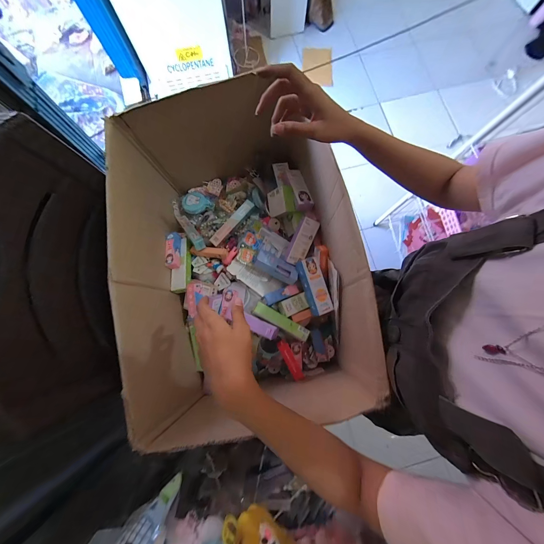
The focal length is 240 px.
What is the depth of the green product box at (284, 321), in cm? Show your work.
Endpoints: (255, 306), (308, 337)
Real span ~ 12.9 cm
Span in the image = sqrt((308 - 255)**2 + (337 - 306)**2) = 61 px
Distance = focal length * real span / span in the image = 240 * 12.9 / 61 = 50.8 cm
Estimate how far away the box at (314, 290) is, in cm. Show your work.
Endpoints: (304, 258), (324, 314)
Real span ~ 12.9 cm
Span in the image = sqrt((324 - 304)**2 + (314 - 258)**2) = 59 px
Distance = focal length * real span / span in the image = 240 * 12.9 / 59 = 52.5 cm
